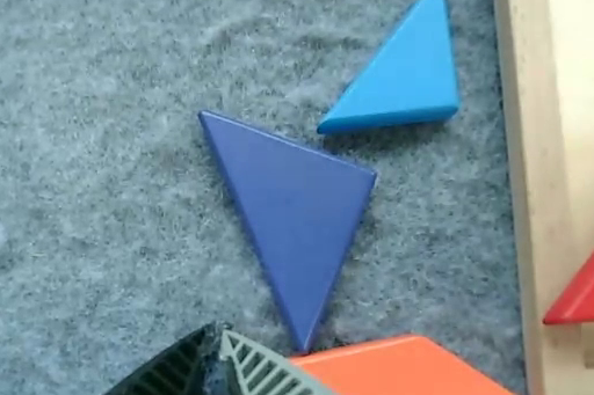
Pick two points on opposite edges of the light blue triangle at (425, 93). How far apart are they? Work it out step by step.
Real size ≈ 2.4 cm
Opposite edges: (376, 55), (452, 115)
Size in pixels = √((452 - 376)² + (115 - 55)²) = 97 px
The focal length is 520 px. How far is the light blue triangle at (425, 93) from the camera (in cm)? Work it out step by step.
Distance from the camera = focal length × real size / size in pixels = 520 × 2.4 / 97 = 12.9 cm
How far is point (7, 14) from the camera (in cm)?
14.6
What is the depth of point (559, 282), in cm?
12.1
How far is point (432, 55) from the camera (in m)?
0.13
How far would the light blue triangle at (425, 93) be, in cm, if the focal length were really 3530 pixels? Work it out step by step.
Distance from the camera = focal length × real size / size in pixels = 3530 × 2.4 / 97 = 87.3 cm
